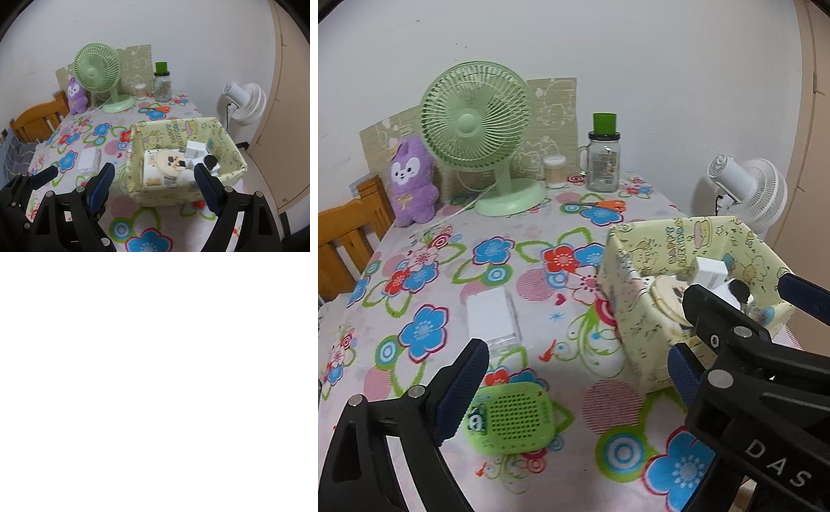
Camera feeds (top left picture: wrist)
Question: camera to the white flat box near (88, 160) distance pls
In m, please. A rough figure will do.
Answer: ~0.28m

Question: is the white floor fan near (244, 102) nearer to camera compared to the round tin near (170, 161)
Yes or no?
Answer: no

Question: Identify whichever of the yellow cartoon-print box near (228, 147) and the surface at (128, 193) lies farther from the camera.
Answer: the yellow cartoon-print box near (228, 147)

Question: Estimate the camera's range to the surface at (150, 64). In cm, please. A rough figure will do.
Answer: ~56cm

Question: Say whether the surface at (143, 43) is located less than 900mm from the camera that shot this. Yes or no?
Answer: yes

